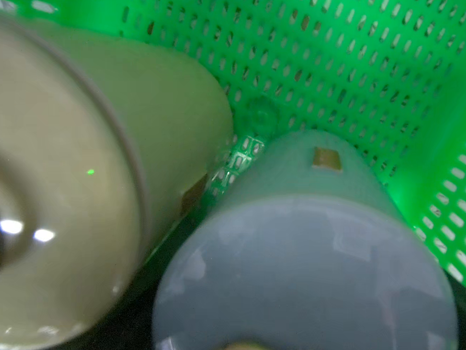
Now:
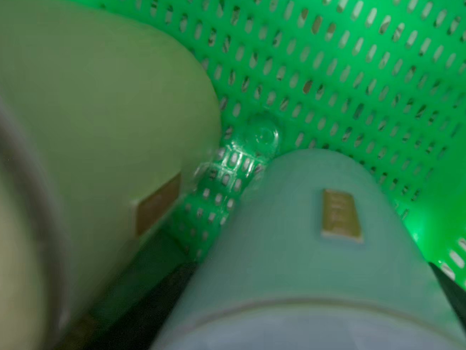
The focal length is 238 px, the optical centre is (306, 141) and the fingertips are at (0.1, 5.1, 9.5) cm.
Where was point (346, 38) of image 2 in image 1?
[330, 34]
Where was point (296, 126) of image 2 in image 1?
[288, 110]
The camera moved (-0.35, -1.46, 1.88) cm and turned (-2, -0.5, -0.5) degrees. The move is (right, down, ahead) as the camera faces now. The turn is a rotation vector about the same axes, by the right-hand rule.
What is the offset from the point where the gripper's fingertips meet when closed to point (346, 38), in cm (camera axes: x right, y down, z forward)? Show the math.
Match in image 1: (330, 34)
Lens distortion: small, but non-square pixels can throw off triangulation
Estimated depth ≈ 10.5 cm
Right of the camera ≈ 1.8 cm
Down from the camera ≈ -4.2 cm
Offset = (right, down, depth) − fingertips = (1.8, -4.2, 10.5) − (0.1, 5.1, 9.5) = (1.7, -9.3, 1.0) cm
Would closing now pinch that exact spot? no
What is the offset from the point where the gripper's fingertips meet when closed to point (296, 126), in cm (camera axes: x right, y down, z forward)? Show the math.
Match in image 1: (288, 110)
Lens distortion: small
Corrected for the turn = (288, 110) rotated by (2, 0.5, 0.5) degrees = (290, 101)
Shift in y = 101 − 126 = -25 px
Pixels from centre = 101 − 141 = -40 px
Depth = (focal length × move down − pixels from centre × move ahead) ÷ shift = (238 × (-1.46) − (-40) × 1.88) ÷ (-25) = (-347.48 − (-75.2)) ÷ (-25) = -272.28 ÷ (-25) = 10.9 cm
Right of the camera = (x − centre x) × depth ÷ focal length = (296 − 306) × 10.9 ÷ 238 = -0.5 cm
Down from the camera = (y − centre y) × depth ÷ focal length = (126 − 141) × 10.9 ÷ 238 = -0.7 cm
Offset = (right, down, depth) − fingertips = (-0.5, -0.7, 10.9) − (0.1, 5.1, 9.5) = (-0.6, -5.8, 1.4) cm
Would closing now pinch that exact spot? no
